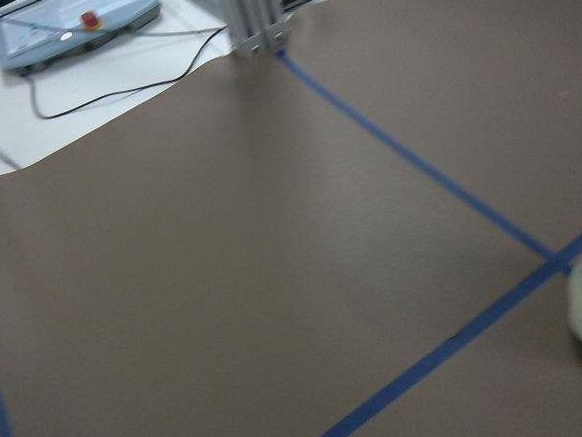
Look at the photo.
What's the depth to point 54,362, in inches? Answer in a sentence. Point 54,362 is at a depth of 14.2 inches.
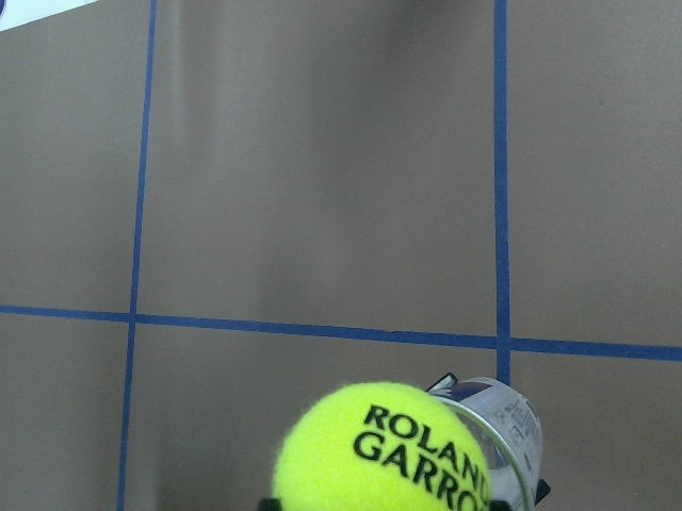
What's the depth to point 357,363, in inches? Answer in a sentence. Point 357,363 is at a depth of 17.4 inches.
